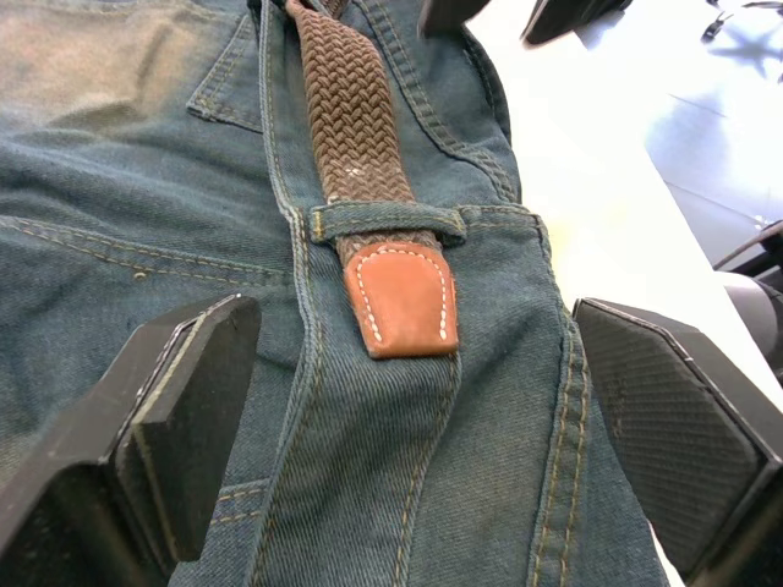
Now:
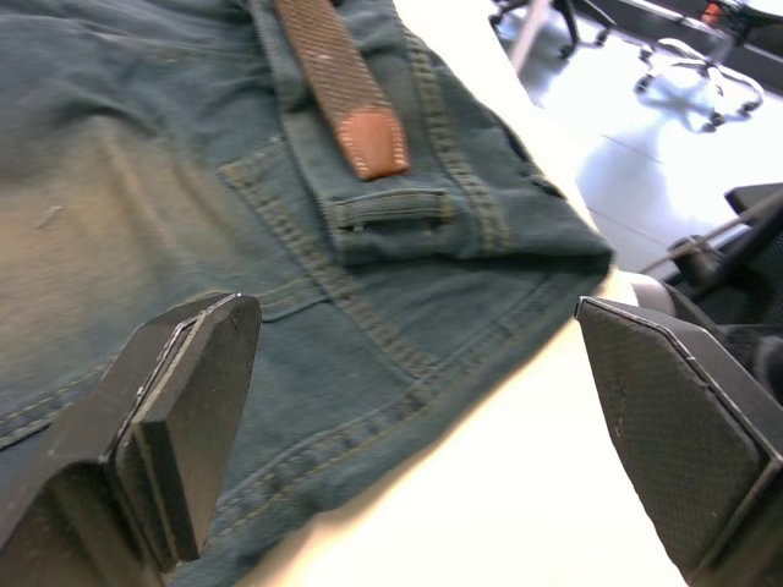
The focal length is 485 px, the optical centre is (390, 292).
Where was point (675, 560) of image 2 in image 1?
on the gripper
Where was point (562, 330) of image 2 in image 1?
hidden
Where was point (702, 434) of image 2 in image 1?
on the gripper
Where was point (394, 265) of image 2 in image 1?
hidden
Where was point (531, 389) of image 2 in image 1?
hidden
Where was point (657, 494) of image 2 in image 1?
on the gripper
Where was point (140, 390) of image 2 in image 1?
on the gripper
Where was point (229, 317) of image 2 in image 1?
on the gripper
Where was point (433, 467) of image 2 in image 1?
hidden
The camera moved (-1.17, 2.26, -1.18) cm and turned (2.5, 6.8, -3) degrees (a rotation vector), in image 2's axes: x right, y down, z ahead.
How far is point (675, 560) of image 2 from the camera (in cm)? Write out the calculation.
Match in image 1: it moves with the camera, so can't triangulate
Depth ~ 7.0 cm
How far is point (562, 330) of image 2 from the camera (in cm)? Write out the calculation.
Match in image 1: hidden, so can't triangulate
Depth ~ 20.3 cm
